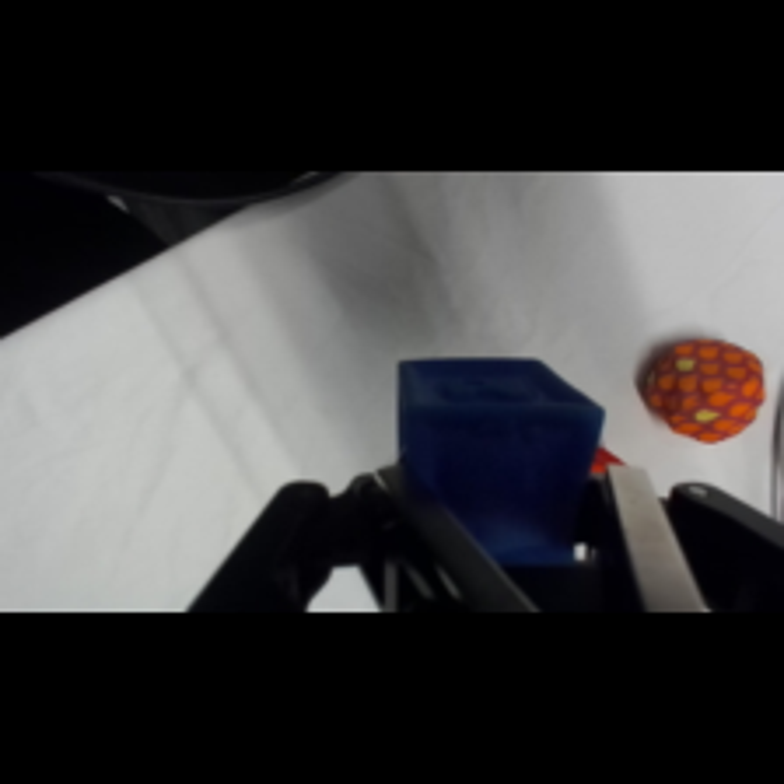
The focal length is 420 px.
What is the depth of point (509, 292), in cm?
31.1
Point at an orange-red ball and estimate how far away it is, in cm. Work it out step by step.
Location: (701, 386)
Endpoints: (683, 432), (717, 340)
Size in the image = sqrt((717 - 683)^2 + (432 - 340)^2) = 98 px
Physical size: about 6.7 cm
Depth = focal length * physical size / size in the image = 420 * 6.7 / 98 = 28.7 cm
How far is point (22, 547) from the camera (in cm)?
35.6
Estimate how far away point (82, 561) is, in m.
0.359
